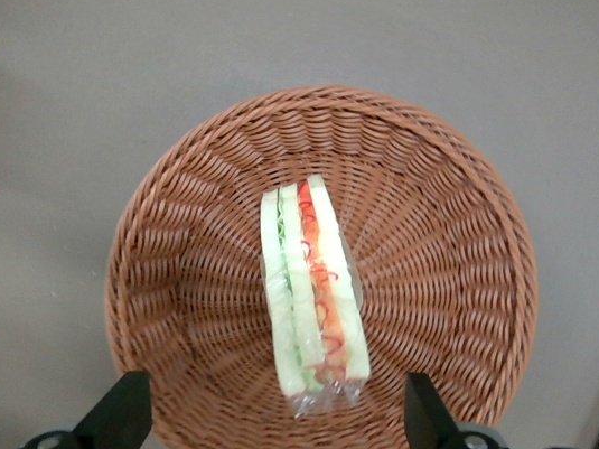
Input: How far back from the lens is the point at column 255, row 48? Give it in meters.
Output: 0.337 m
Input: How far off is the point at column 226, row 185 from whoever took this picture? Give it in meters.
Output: 0.329 m
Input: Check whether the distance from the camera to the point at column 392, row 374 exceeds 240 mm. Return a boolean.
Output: true
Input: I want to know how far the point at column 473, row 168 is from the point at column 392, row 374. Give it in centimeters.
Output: 16.7 cm
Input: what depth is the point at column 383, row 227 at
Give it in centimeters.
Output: 32.3 cm
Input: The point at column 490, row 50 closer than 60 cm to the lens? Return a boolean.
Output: true
